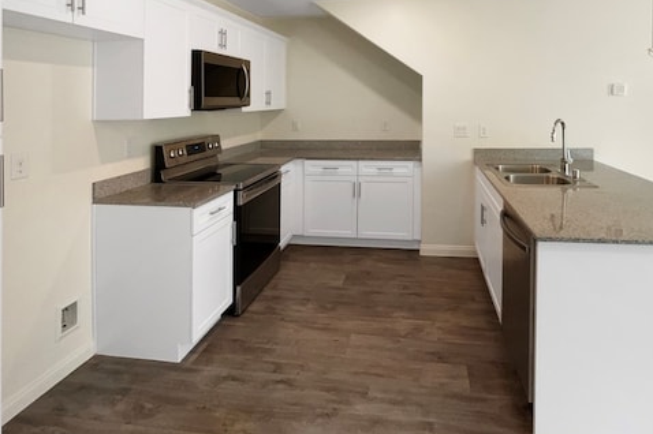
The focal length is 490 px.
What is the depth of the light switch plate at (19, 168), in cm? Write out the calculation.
Edge pixels: (19, 153), (19, 179)
True size ≈ 11.5 cm
Size in the image = 179 − 153 = 26 px
Distance from the camera = focal length × true size ÷ size in the image = 490 × 11.5 ÷ 26 = 216.7 cm
